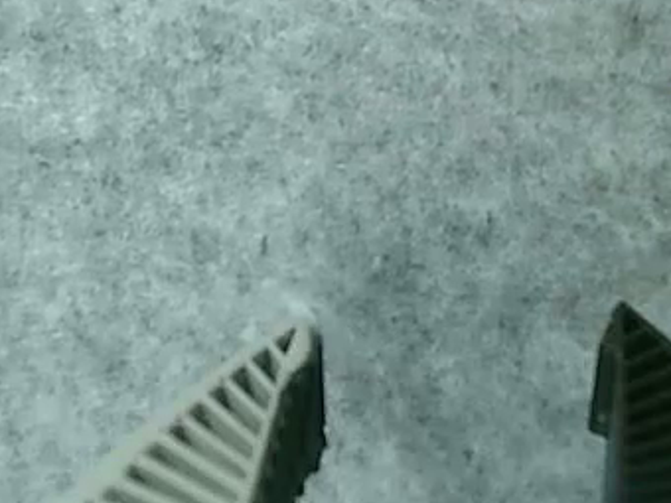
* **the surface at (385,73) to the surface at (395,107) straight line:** 0.007 metres.
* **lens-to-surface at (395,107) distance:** 0.163 metres.
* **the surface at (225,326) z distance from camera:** 0.161 metres.
